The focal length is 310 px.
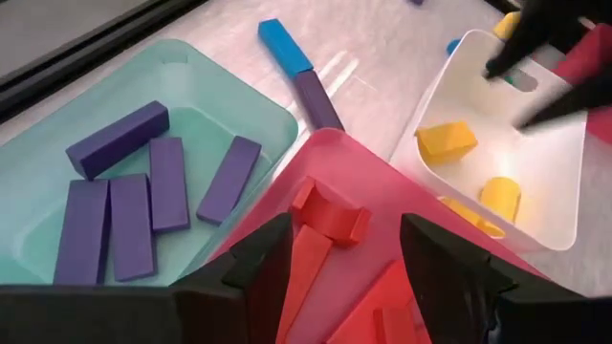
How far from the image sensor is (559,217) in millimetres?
237

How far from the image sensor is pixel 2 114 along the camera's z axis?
0.236 m

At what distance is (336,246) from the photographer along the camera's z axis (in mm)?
262

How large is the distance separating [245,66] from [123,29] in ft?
0.378

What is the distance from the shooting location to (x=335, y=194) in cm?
28.2

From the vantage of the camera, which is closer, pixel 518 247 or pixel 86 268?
pixel 86 268

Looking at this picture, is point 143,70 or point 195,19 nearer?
point 143,70

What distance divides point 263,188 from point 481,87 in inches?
11.29

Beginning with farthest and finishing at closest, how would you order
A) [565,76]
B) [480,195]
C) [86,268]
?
[565,76] → [480,195] → [86,268]

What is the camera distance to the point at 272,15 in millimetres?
362

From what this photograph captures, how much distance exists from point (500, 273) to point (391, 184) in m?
0.181

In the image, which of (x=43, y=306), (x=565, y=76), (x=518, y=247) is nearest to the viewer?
(x=43, y=306)

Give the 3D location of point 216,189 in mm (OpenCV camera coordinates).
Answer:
(-72, 11, 243)

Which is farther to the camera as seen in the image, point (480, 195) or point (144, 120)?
point (480, 195)

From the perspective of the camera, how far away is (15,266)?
0.203 metres

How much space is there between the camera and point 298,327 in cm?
22.9

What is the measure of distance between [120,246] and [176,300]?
209 millimetres

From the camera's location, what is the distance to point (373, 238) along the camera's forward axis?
0.273 m

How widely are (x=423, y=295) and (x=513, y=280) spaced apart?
3.0 centimetres

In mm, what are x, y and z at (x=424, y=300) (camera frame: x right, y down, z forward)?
(32, 35, 86)

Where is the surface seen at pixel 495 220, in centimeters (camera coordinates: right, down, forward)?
(13.4, 3.2, 22.1)

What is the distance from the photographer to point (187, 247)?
23.3 centimetres

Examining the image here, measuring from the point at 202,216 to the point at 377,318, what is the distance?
0.150 metres
